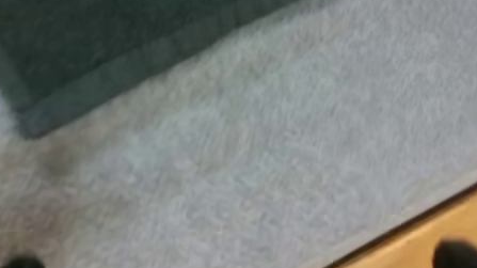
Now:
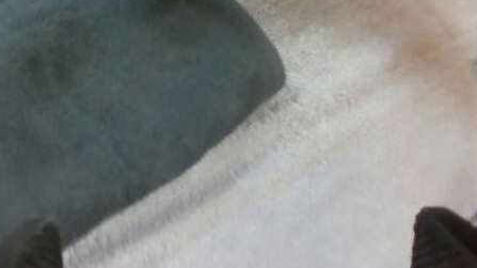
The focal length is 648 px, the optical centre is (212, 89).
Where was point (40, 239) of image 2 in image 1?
on the gripper
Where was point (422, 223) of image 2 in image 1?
on the gripper
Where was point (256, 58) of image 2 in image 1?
out of view
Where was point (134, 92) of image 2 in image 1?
out of view
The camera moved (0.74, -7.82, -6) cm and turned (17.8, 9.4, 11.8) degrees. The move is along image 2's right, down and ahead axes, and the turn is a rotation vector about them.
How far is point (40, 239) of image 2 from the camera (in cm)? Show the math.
Match in image 1: it moves with the camera, so can't triangulate
Depth ≈ 9.4 cm
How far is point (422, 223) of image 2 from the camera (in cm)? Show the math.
Match in image 1: it moves with the camera, so can't triangulate
Depth ≈ 9.7 cm
